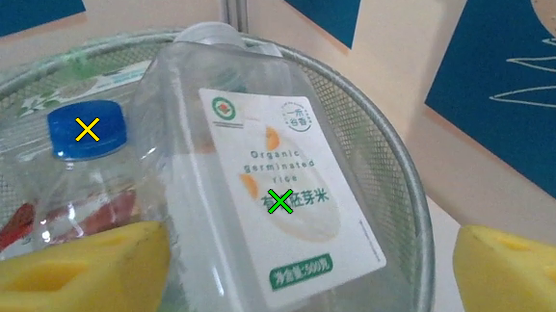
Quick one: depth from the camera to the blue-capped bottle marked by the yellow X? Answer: 0.161 m
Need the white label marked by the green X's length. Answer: 0.086 m
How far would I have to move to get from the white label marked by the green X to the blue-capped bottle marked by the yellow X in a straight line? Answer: 0.089 m
